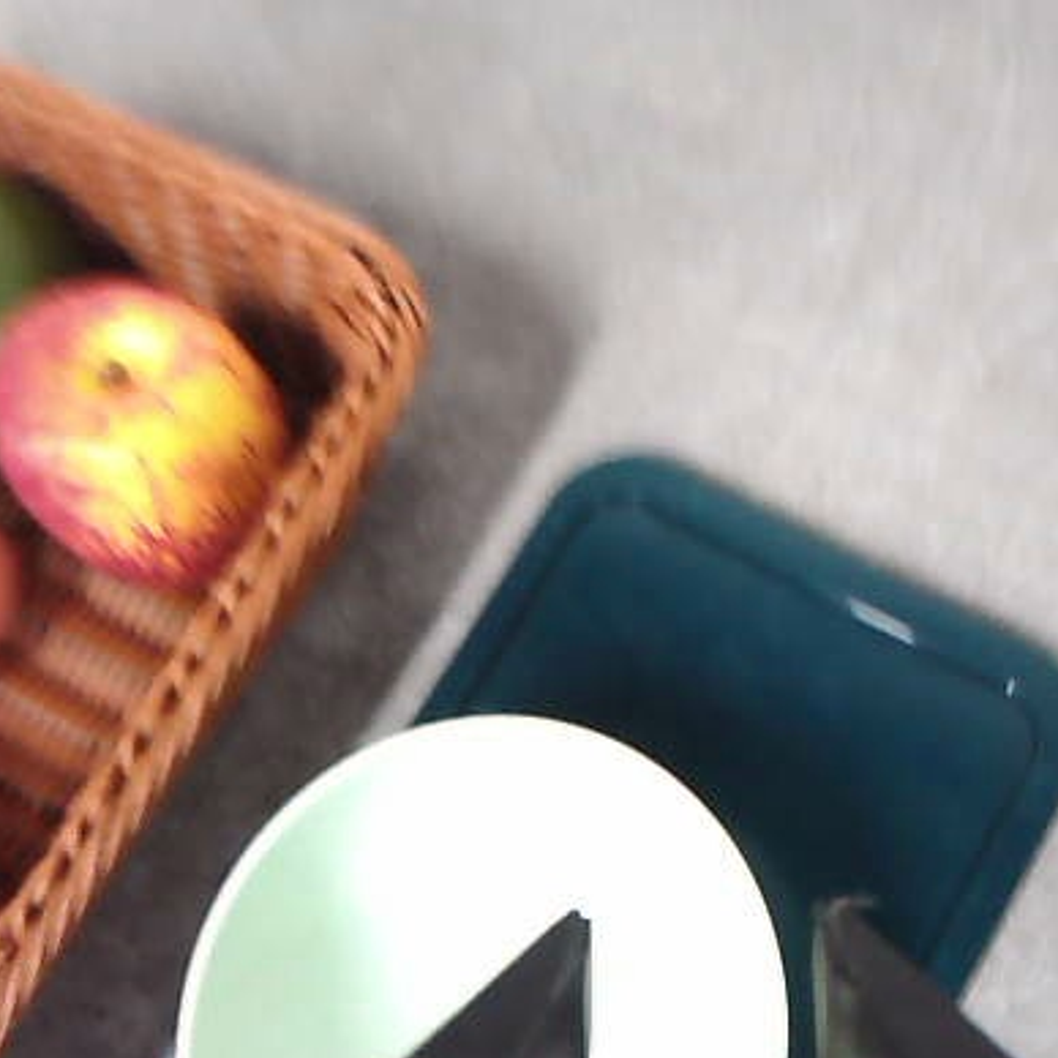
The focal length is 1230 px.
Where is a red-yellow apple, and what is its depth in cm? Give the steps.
Pixel: (140, 434)
Edges: (66, 542), (186, 303)
Size in pixels = √((186 − 66)² + (542 − 303)²) = 267 px
Physical size ≈ 6.7 cm
Depth = focal length × physical size / size in pixels = 1230 × 6.7 / 267 = 30.9 cm
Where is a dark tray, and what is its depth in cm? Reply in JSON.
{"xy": [884, 748], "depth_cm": 32.5}
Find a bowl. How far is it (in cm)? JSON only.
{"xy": [432, 857], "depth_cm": 30.4}
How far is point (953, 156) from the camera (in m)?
0.375
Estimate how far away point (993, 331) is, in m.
0.358
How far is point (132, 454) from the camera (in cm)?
29.3
